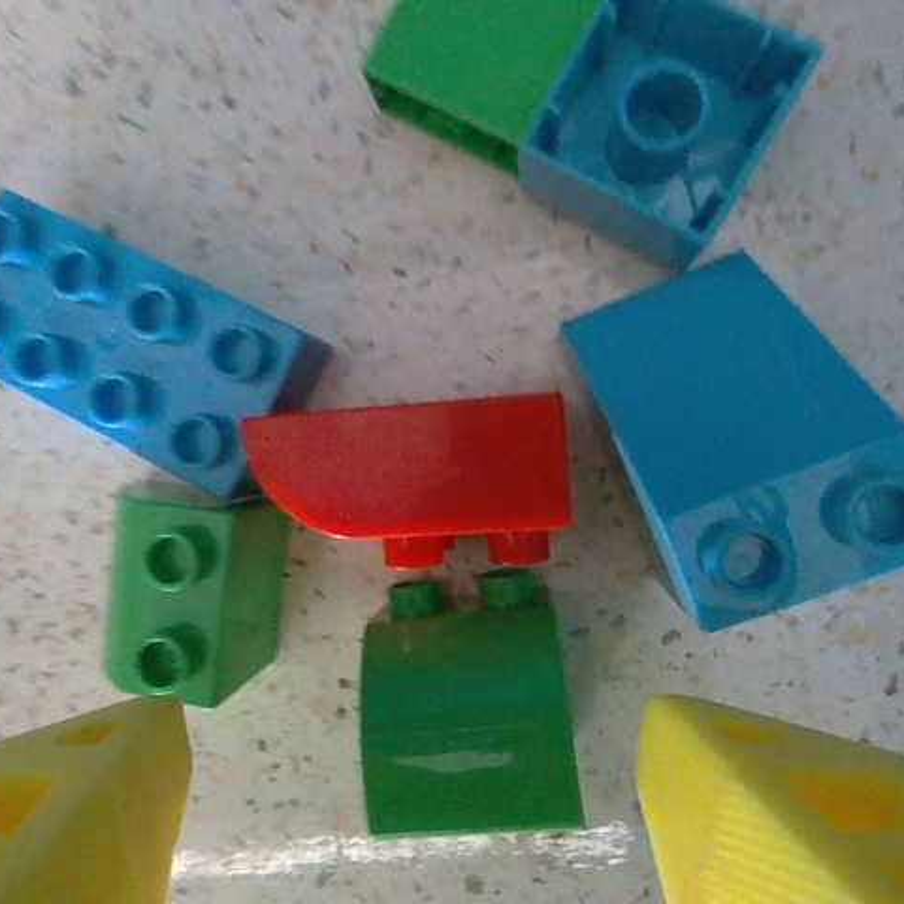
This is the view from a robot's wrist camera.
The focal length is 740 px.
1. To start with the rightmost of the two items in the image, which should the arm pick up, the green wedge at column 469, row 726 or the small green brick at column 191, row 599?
the green wedge
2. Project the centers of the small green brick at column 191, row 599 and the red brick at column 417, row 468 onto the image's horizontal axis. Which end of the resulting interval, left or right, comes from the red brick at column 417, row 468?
right
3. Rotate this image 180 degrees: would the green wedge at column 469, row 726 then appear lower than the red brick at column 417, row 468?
no
